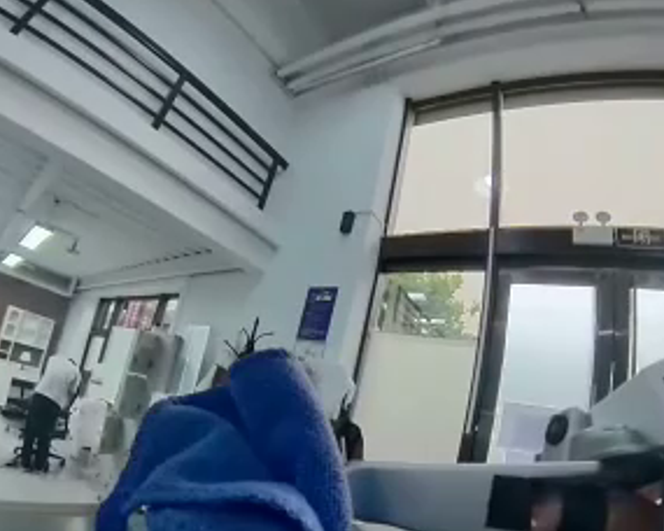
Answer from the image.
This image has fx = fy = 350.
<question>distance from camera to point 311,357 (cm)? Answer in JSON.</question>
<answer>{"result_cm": 253.9}</answer>
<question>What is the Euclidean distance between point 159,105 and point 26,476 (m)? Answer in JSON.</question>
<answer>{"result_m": 3.802}</answer>
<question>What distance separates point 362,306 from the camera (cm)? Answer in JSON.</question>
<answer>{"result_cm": 280.6}</answer>
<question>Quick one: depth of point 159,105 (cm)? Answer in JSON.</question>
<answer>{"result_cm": 280.5}</answer>
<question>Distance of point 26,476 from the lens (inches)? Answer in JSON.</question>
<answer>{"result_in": 95.1}</answer>
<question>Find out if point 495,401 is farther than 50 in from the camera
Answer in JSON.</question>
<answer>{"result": true}</answer>
